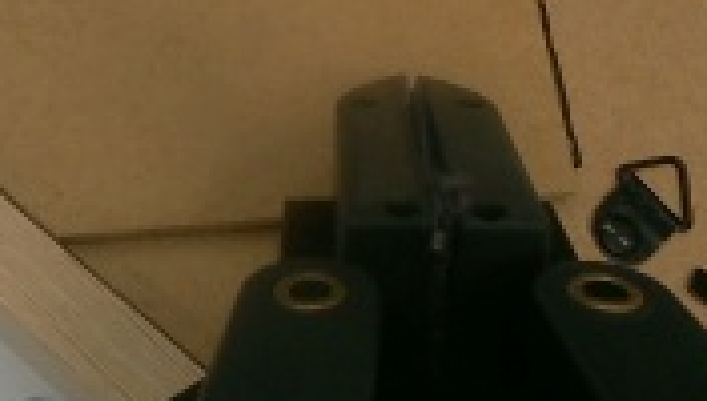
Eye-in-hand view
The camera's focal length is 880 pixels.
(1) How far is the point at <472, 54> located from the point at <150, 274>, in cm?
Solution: 6.0 cm
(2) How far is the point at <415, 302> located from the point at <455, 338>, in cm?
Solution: 0.5 cm
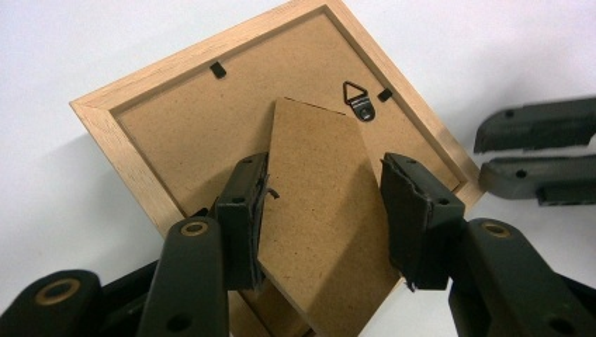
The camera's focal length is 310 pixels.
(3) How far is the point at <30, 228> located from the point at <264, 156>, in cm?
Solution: 10.4 cm
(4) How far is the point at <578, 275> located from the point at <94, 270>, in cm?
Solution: 22.7 cm
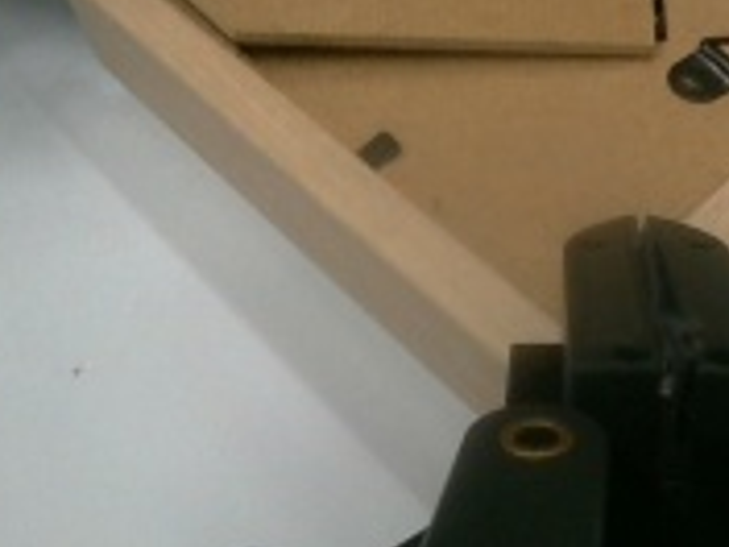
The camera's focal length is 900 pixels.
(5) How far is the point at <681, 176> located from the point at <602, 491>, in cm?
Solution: 7.9 cm
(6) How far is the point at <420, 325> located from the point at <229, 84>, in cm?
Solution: 4.9 cm
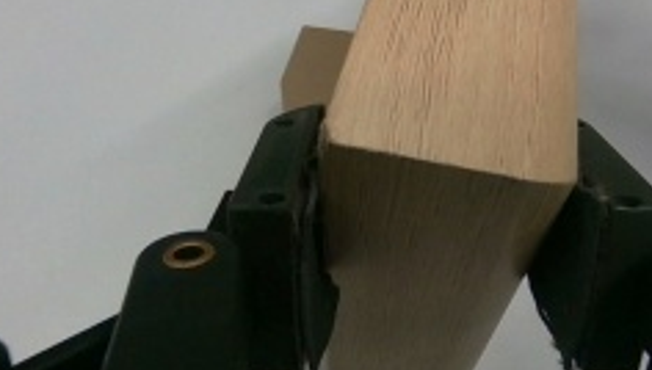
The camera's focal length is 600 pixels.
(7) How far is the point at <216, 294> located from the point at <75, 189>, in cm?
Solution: 16.7 cm
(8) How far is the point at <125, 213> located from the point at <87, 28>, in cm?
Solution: 10.3 cm
